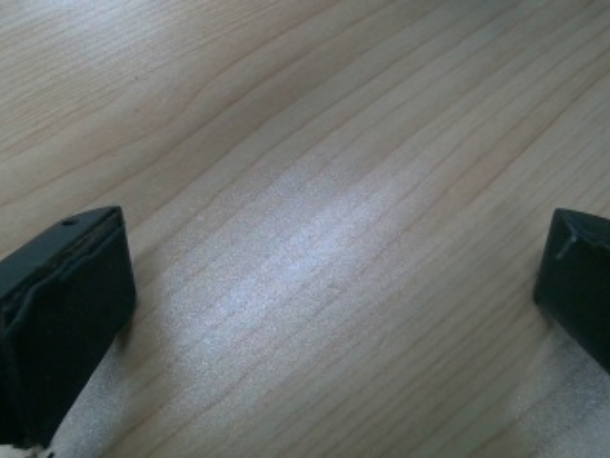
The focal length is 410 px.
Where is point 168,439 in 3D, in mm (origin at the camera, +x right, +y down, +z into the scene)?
(-28, 43, 85)

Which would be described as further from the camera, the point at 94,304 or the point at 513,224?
the point at 513,224

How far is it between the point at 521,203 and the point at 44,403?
0.366 ft

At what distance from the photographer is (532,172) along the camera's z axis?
112 mm

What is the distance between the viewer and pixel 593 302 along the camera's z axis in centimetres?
6.8

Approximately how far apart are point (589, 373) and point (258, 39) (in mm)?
126

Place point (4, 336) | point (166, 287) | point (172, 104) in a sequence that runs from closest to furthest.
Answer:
point (4, 336), point (166, 287), point (172, 104)

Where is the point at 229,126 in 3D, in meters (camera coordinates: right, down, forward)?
(-0.021, -0.028, 0.115)

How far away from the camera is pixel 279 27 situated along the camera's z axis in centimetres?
13.1

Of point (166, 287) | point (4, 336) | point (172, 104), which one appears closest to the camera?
point (4, 336)

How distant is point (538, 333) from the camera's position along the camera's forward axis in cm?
9.5

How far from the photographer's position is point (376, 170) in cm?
11.1

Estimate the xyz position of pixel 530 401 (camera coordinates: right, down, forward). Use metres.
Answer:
(0.049, 0.038, 0.089)

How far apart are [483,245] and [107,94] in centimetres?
11.2

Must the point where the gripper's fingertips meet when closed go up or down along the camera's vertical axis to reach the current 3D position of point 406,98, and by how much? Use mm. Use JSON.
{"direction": "up", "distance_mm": 45}

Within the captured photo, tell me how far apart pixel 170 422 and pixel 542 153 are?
0.380 ft

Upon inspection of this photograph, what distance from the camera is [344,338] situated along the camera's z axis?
0.094 meters

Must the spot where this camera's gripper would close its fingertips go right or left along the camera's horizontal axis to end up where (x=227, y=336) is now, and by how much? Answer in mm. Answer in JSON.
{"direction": "left", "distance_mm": 29}

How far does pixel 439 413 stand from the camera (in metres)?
0.088

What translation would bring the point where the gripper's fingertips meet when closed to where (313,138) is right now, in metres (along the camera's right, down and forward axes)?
(-0.009, -0.032, 0.002)

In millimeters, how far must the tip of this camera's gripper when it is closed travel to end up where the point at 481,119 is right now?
55

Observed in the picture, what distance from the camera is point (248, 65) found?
124 mm

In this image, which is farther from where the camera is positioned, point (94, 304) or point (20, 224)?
point (20, 224)

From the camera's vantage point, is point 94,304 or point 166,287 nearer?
point 94,304

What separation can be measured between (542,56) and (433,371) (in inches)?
4.08

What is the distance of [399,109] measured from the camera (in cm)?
11.9

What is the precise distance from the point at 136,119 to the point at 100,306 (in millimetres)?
62
